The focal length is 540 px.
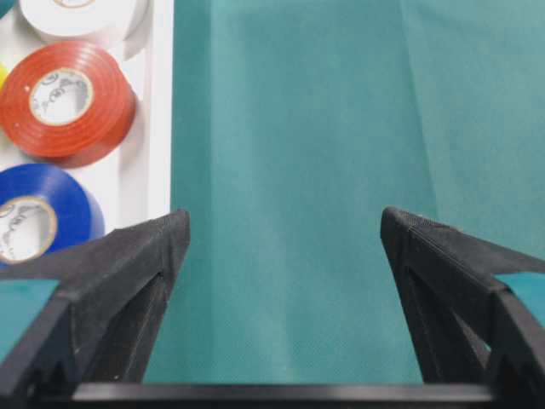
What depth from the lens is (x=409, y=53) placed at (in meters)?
0.320

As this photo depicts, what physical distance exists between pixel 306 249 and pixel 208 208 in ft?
0.193

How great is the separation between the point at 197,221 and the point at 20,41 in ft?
0.567

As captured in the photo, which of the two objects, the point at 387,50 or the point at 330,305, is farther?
the point at 387,50

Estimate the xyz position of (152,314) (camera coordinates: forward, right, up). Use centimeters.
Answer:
(14.2, -2.9, -3.0)

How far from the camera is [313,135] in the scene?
1.010 ft

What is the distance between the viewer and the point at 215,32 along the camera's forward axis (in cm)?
33.7

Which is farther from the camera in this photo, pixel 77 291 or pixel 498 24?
pixel 498 24

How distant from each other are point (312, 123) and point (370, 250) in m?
0.080

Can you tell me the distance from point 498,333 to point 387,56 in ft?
0.841

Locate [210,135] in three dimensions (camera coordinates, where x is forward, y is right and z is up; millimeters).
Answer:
(314, -30, 38)

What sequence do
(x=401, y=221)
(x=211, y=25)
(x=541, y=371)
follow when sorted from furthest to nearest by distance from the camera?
1. (x=211, y=25)
2. (x=401, y=221)
3. (x=541, y=371)

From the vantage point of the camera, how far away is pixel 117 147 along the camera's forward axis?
31.5 centimetres

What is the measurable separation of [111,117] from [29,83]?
55 mm

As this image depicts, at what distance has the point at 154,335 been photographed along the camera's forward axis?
0.477 ft

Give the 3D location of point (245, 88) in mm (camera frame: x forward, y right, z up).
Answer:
(322, -10, 67)

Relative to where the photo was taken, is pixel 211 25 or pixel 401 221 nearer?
pixel 401 221

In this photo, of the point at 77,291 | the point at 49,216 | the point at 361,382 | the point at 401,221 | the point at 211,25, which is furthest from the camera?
the point at 211,25

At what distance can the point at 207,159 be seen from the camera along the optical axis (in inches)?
12.14

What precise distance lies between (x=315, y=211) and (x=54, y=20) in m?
0.194

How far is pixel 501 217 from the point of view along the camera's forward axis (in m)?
0.281

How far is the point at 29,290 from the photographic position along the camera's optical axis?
0.096 meters

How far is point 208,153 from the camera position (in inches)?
12.19
